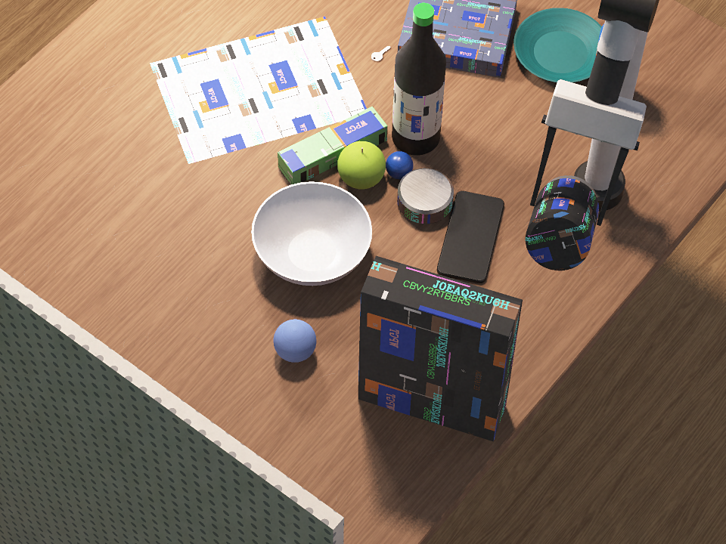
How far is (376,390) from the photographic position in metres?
2.788

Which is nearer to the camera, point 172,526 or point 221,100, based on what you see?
point 172,526

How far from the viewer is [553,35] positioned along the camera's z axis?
125.68 inches

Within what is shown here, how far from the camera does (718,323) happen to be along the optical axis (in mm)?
3798

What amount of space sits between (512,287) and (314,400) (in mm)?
351

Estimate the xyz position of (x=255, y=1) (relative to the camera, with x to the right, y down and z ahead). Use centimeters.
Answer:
(-17.6, -44.3, 322.7)

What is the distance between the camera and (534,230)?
2560mm

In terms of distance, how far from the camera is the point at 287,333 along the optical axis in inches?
110.91

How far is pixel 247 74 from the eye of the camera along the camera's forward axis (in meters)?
3.145

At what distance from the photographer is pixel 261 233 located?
9.651ft

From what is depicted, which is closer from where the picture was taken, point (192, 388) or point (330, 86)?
point (192, 388)

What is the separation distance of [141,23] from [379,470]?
89.2 centimetres

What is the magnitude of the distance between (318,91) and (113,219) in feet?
1.300

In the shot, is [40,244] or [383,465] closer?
[383,465]

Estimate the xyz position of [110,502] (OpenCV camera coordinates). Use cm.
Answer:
(-35.8, 32.6, 278.9)

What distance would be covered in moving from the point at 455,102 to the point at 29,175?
0.676m

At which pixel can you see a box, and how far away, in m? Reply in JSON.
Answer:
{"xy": [436, 347], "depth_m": 2.635}

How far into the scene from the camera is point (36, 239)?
116.90 inches

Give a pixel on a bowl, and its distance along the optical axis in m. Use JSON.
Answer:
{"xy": [311, 233], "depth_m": 2.978}
